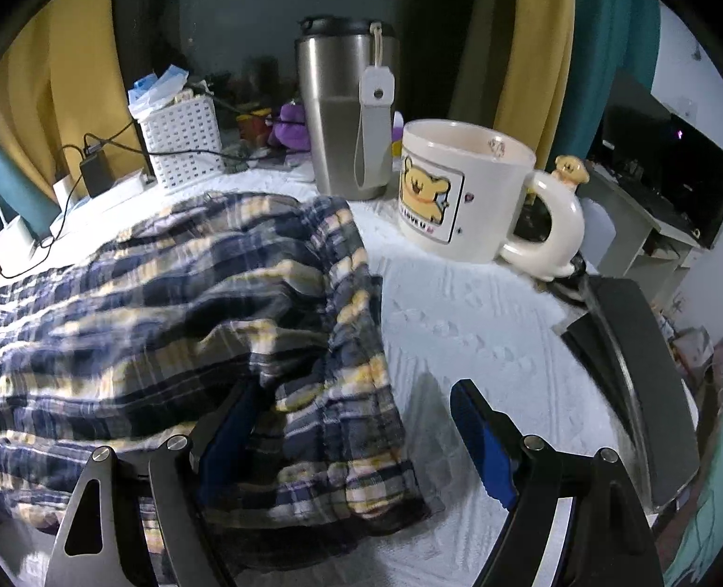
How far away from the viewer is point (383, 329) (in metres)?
0.164

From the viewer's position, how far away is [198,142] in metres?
0.278

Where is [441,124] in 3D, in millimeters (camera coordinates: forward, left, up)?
(204, -67, 142)

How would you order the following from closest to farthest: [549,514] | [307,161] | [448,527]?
[549,514]
[448,527]
[307,161]

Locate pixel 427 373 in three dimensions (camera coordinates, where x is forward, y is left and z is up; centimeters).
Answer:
(14.4, -3.4, -4.1)

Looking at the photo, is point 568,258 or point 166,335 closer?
point 166,335

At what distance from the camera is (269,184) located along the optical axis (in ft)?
0.963

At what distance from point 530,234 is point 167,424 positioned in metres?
0.247

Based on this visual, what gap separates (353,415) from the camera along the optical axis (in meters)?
0.091

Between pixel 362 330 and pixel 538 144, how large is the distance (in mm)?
503

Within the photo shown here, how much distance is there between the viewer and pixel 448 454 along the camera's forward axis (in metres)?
0.112

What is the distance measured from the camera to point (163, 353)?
0.095 m

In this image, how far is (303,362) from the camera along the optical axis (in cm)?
11.0

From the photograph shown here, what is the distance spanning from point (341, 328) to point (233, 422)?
0.176 feet

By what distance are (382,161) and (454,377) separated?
169 mm

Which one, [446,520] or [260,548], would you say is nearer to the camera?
[260,548]

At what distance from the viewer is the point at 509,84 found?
1.150ft

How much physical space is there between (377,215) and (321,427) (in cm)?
18.8

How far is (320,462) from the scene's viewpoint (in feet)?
0.288

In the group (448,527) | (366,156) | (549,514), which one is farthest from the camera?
(366,156)

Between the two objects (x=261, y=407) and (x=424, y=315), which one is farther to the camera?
(x=424, y=315)

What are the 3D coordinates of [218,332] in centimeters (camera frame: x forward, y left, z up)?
(10.5, 5.8, -1.5)

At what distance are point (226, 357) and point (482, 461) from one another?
10.2 centimetres
